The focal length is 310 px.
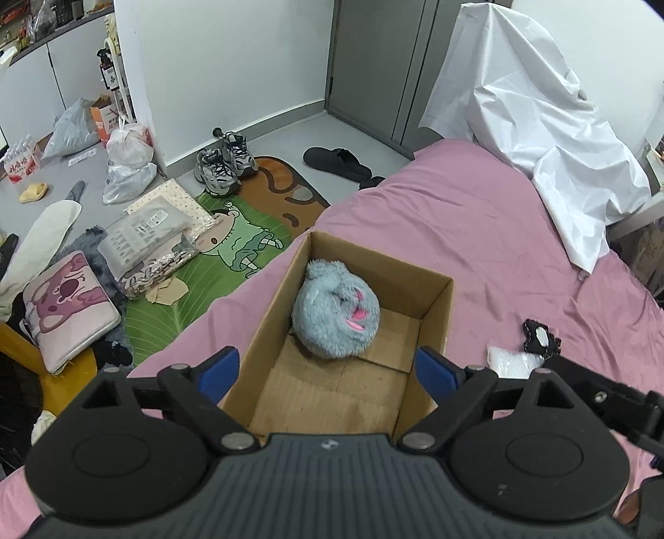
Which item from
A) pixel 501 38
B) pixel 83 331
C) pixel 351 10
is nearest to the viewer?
pixel 501 38

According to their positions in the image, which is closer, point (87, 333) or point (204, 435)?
point (204, 435)

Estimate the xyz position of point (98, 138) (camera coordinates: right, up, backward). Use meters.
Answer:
(-1.257, 0.755, -1.209)

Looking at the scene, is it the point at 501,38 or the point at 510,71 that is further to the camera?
the point at 510,71

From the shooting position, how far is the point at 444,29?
0.808 m

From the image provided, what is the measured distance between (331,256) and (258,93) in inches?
46.59

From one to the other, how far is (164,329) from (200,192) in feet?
1.852

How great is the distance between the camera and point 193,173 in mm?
1129

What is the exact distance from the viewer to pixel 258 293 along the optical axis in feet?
1.169

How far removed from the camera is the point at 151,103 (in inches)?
33.22

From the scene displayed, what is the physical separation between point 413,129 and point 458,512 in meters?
1.401

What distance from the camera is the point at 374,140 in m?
1.372

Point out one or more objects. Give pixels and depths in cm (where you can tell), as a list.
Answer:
- grey plush toy (335,309): 28.6 cm
- cardboard box (434,307)
- cartoon mat (233,249): 93.6 cm
- crumpled white cover (540,125): 56.9 cm

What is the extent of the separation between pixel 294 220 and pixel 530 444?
1.015 m

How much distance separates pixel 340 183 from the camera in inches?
45.57

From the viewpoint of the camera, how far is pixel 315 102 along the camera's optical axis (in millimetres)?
1413

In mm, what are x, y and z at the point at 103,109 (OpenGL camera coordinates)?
(-1075, 801, -1020)

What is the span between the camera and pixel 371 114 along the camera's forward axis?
4.340ft
